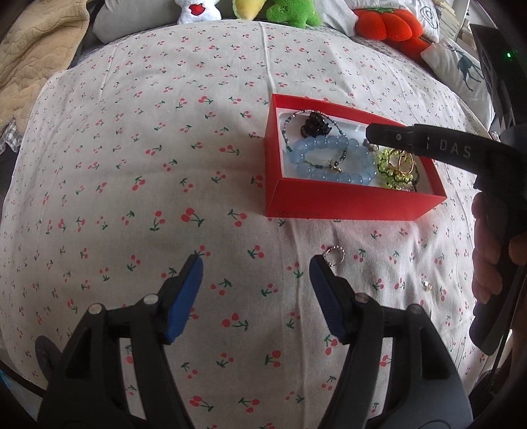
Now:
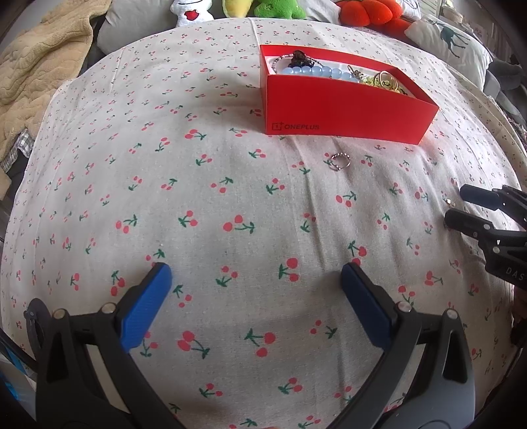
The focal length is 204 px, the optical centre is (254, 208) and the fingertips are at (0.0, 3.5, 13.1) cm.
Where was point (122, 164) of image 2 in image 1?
[115, 236]
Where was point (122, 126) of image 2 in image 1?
[110, 172]
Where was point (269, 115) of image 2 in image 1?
[272, 206]
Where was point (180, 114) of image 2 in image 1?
[173, 174]
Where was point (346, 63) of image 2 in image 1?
[363, 123]
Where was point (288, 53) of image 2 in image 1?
[303, 108]
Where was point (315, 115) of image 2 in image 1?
[320, 209]
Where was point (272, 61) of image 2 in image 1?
[284, 121]
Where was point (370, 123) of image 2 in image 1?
[372, 209]
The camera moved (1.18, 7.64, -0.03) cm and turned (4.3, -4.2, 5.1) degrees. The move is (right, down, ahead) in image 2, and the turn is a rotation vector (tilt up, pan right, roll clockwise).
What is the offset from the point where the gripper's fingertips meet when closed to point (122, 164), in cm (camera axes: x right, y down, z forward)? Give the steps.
Match in image 1: (115, 236)
Lens distortion: too large to triangulate
Estimated depth ≈ 13.9 cm
Right of the camera ≈ -10.9 cm
Down from the camera ≈ -3.7 cm
From the fingertips = (right, down, depth) - fingertips = (-10.9, -3.7, 13.9) - (0.0, 3.5, 13.1) = (-10.9, -7.2, 0.8) cm
Is that point where the fingertips would close? no
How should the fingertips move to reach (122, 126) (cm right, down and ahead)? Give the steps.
Match in image 1: (110, 172)
Lens distortion: too large to triangulate
Estimated depth ≈ 16.8 cm
Right of the camera ≈ -13.9 cm
Down from the camera ≈ -8.7 cm
From the fingertips = (right, down, depth) - fingertips = (-13.9, -8.7, 16.8) - (0.0, 3.5, 13.1) = (-13.9, -12.2, 3.7) cm
Is that point where the fingertips would close? no
